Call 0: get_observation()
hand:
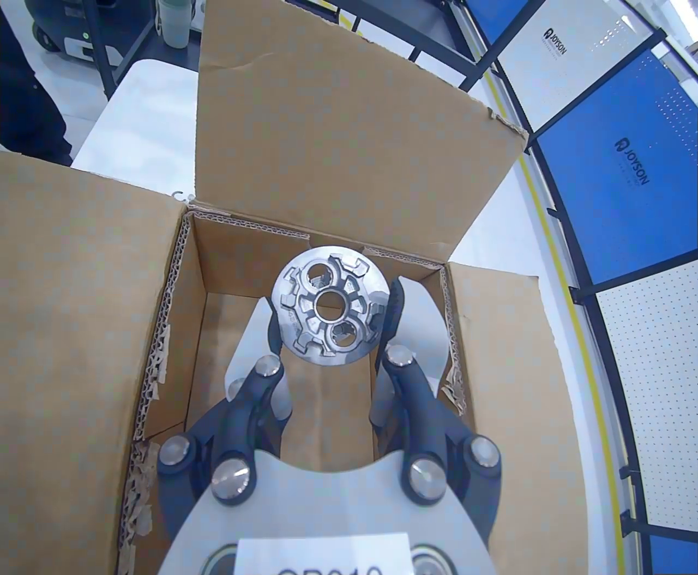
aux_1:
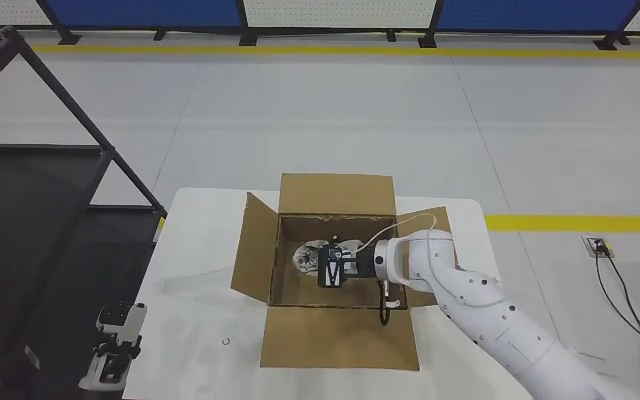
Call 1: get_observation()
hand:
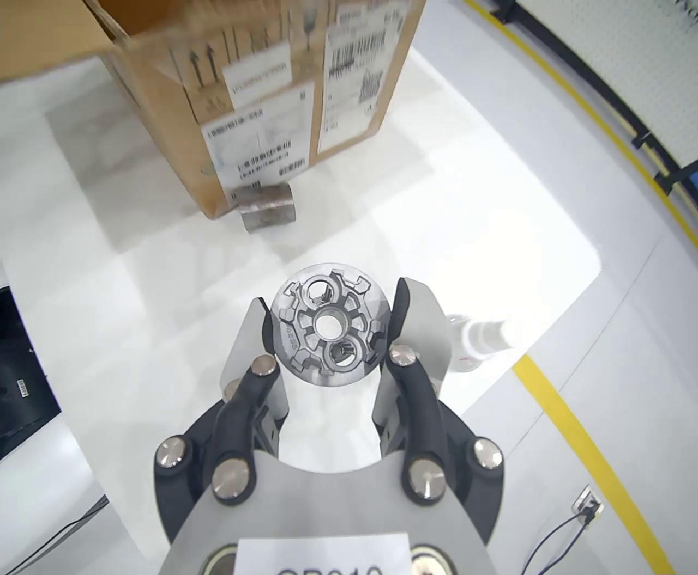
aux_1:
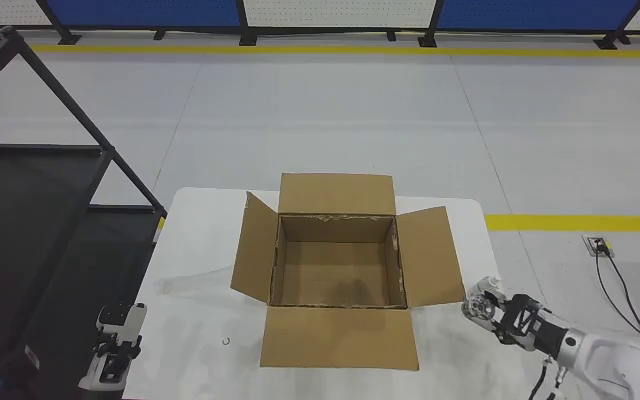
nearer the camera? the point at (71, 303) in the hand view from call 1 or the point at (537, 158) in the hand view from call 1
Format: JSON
{"answer": "point at (71, 303) in the hand view from call 1"}
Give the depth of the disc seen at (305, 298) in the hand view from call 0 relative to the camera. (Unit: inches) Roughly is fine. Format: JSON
{"answer_in": 5}
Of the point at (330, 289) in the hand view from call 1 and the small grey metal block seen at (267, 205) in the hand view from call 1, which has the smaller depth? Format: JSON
{"answer": "point at (330, 289) in the hand view from call 1"}
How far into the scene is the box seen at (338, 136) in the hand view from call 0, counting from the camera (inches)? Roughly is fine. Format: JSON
{"answer_in": 7}
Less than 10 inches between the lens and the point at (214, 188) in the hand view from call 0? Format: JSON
{"answer": true}
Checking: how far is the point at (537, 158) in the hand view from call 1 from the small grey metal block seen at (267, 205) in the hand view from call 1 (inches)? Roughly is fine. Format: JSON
{"answer_in": 62}
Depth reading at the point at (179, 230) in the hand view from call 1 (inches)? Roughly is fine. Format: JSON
{"answer_in": 10}
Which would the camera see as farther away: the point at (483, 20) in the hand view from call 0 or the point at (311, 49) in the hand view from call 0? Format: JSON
{"answer": "point at (483, 20) in the hand view from call 0"}
